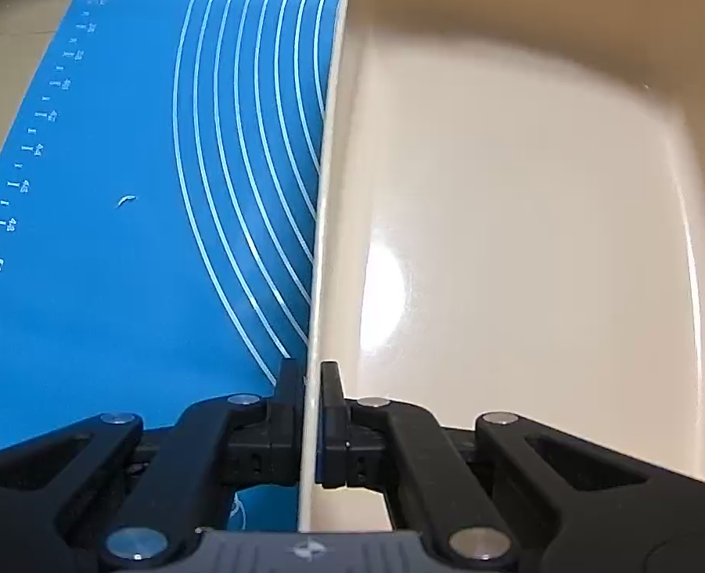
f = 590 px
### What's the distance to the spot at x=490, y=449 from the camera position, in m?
0.090

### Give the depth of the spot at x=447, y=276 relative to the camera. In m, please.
0.231

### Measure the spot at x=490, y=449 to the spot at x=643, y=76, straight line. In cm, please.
26.9

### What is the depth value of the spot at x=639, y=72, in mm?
275

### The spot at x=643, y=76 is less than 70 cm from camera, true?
yes

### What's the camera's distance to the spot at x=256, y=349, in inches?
8.8

